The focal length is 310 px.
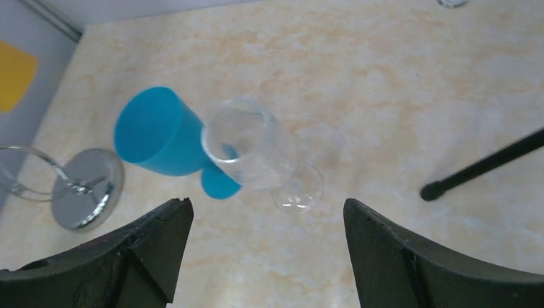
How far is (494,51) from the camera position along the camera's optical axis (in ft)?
1.241

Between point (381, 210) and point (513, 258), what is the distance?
0.130 meters

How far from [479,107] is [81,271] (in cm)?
41.6

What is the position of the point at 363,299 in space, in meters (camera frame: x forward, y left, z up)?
(0.117, -0.035, -0.056)

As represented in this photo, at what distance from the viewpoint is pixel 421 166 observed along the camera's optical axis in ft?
1.179

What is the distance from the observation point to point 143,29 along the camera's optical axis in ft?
2.146

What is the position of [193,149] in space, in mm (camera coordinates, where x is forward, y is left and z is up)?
(324, 82, 5)

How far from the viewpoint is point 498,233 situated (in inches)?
12.16

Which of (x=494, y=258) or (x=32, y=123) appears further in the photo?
(x=32, y=123)

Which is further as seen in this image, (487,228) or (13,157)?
(13,157)

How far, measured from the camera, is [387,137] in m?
0.386

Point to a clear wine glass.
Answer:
(254, 150)

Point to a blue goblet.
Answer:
[162,140]

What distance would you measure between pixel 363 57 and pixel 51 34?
2.369 ft

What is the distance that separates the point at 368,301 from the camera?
11.2 centimetres

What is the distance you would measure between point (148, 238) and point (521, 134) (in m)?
0.394

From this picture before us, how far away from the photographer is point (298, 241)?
377 mm

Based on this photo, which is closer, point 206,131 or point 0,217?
point 206,131

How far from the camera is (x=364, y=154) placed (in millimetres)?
388
